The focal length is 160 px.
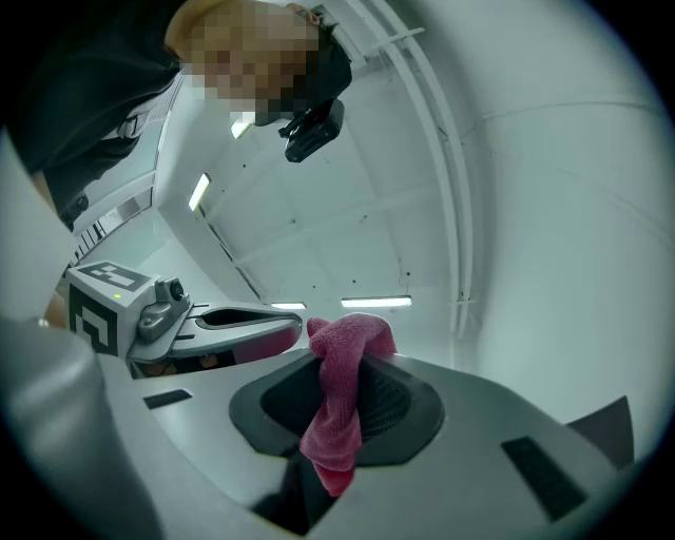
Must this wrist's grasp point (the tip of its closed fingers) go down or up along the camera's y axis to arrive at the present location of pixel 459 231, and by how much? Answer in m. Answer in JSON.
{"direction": "up", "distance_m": 0.463}

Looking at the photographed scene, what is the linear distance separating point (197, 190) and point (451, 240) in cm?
371.9

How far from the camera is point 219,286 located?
3.524 meters

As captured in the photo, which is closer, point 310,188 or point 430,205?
point 430,205

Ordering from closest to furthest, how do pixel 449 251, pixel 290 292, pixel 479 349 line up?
pixel 449 251, pixel 479 349, pixel 290 292

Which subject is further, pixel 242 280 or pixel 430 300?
pixel 242 280

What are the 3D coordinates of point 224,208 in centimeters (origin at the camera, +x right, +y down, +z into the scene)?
(-261.4, -143.8, 305.2)

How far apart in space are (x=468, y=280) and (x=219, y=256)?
517.1 cm

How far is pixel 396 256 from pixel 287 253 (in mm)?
2092

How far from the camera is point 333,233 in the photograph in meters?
2.535

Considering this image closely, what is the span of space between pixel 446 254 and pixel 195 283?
5030mm

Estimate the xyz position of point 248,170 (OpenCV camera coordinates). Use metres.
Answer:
(-1.589, -1.777, 2.317)

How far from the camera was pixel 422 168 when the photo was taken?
5.144 ft

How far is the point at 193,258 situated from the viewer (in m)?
3.053

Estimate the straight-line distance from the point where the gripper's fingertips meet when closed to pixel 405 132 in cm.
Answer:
218.7

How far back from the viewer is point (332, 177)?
2.013m

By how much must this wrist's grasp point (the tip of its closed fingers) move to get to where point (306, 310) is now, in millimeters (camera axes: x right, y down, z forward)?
(-872, 1012, 4107)

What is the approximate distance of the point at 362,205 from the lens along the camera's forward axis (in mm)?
2110

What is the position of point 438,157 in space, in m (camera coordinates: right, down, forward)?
(0.802, -0.919, 1.008)

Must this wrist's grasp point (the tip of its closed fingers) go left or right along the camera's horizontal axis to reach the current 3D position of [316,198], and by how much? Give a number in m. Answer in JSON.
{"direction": "left", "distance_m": 0.325}

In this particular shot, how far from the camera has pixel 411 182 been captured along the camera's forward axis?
5.654 feet

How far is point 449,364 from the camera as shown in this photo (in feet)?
6.528

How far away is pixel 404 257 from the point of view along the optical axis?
238.3 centimetres

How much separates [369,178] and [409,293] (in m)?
2.013

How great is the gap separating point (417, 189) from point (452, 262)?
3.183ft

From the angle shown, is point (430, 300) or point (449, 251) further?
point (430, 300)

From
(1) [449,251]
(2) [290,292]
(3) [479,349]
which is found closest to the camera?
(1) [449,251]
